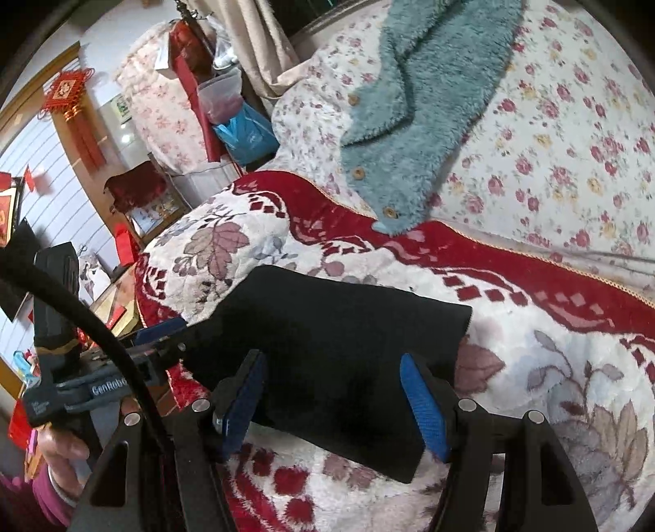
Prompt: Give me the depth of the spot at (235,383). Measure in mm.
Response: 88

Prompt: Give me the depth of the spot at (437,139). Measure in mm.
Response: 322

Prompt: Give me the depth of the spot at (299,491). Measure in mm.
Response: 152

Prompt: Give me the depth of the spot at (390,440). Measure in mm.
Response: 127

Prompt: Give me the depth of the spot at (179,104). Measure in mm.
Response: 916

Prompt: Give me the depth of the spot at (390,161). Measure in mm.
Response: 402

